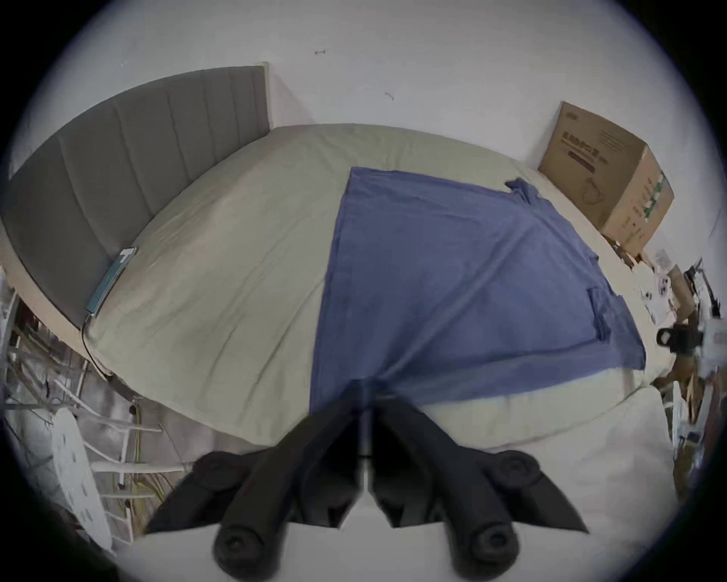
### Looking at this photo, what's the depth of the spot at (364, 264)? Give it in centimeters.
around 26.0 cm

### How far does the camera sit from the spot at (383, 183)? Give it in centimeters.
around 40.2 cm

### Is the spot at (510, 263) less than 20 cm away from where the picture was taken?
no

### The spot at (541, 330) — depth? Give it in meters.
around 0.216 m

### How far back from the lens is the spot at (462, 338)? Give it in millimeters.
around 207 mm

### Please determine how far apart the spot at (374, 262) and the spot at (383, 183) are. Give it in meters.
around 0.232 m

